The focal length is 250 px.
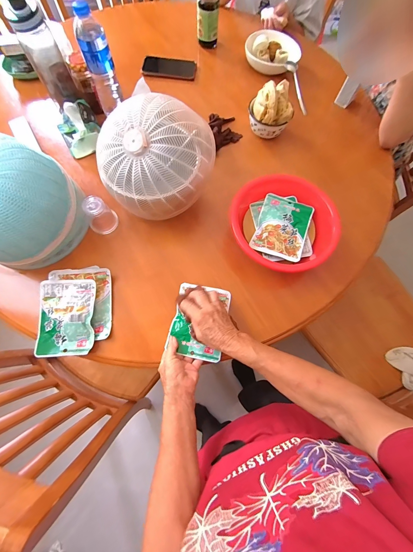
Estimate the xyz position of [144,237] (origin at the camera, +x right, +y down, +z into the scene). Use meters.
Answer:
(-0.146, -0.089, 0.572)

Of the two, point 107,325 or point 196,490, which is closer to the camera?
point 196,490

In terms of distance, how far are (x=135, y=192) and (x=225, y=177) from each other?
269 millimetres

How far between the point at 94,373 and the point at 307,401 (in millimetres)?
692

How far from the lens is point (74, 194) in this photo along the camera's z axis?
528 millimetres

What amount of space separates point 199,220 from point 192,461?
469 millimetres

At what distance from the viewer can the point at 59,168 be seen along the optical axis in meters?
0.509

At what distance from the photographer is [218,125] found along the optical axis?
25.95 inches

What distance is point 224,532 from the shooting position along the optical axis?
0.234m

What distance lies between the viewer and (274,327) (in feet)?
1.692

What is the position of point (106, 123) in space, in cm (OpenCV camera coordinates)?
(-20.0, -30.3, 48.9)

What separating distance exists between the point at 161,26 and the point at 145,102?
0.669 meters

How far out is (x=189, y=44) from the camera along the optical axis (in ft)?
2.663

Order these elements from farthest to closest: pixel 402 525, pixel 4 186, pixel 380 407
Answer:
pixel 4 186
pixel 380 407
pixel 402 525

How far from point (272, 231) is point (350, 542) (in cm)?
46.5

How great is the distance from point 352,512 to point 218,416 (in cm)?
105.8

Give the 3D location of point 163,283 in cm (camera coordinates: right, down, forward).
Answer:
(-9.4, 1.6, 54.1)

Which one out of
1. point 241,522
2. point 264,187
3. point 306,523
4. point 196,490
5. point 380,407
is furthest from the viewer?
point 264,187

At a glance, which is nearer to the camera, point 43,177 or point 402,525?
point 402,525

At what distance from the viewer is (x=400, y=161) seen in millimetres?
829

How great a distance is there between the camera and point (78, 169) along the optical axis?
63.7cm

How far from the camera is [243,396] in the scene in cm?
101.1

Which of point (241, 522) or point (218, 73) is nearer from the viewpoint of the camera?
point (241, 522)
